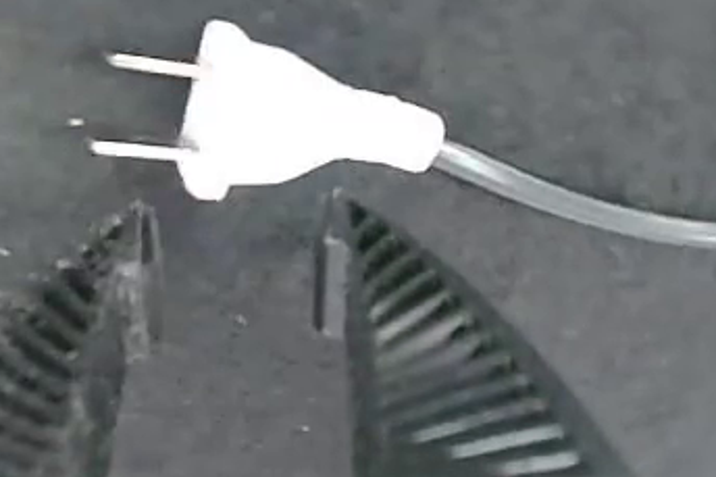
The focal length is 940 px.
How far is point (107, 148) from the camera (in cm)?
14.5
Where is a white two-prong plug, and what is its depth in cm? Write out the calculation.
Pixel: (271, 117)
Opposite edges: (238, 184), (295, 54)
Size in the image = √((295 - 238)² + (184 - 54)²) = 142 px
Real size ≈ 2.2 cm
Depth = focal length · real size / size in the image = 940 · 2.2 / 142 = 14.6 cm
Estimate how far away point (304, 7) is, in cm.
13.9
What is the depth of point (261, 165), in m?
0.14
